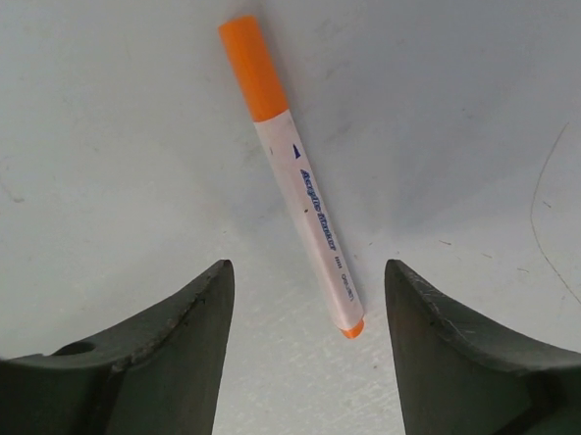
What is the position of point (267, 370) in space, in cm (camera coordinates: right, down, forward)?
(-1.0, 7.0, 19.2)

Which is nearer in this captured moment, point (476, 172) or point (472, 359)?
point (472, 359)

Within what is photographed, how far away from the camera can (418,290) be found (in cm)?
10.8

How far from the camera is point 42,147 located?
6.11 inches

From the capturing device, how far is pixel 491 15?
0.126 meters

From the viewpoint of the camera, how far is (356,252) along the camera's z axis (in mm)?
164

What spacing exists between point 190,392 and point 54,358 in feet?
0.112

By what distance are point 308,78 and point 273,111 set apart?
17 mm

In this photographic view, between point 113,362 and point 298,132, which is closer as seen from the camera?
point 113,362

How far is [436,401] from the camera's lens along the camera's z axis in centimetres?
8.4

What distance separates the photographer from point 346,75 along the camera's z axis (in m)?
0.137

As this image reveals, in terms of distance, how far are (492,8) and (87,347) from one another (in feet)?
0.462

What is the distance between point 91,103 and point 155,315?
88 mm

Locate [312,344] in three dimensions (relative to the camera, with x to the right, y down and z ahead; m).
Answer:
(0.010, 0.056, 0.184)

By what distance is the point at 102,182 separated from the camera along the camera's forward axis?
0.523 feet

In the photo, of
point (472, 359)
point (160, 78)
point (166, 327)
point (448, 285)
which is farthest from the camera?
point (448, 285)

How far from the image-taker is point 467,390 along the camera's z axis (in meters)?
0.067

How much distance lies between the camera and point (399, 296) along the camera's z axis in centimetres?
11.9

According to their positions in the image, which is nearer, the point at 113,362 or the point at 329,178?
the point at 113,362

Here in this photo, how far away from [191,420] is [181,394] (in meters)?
0.013

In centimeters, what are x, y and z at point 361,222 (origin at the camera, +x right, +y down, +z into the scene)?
(2.7, 0.2, 15.9)

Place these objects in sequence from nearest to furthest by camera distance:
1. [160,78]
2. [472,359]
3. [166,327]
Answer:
[472,359]
[166,327]
[160,78]

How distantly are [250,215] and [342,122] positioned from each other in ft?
0.158
